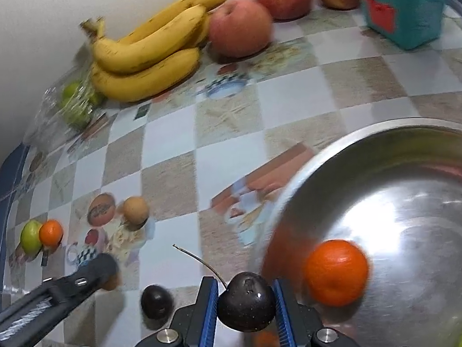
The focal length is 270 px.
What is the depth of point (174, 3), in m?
0.26
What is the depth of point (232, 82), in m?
0.26
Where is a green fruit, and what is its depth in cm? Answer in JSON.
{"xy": [30, 243], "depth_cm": 29.4}
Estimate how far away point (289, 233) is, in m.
0.17
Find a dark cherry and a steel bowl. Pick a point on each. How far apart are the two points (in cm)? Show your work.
Dark cherry: pixel (247, 303), depth: about 11.3 cm
Steel bowl: pixel (417, 191), depth: about 16.4 cm
Difference across the image: about 13.3 cm
Depth difference = 16.4 - 11.3 = 5.1 cm
Distance = sqrt(difference across the image^2 + depth difference^2) = sqrt(13.3^2 + 5.1^2) = 14.2 cm
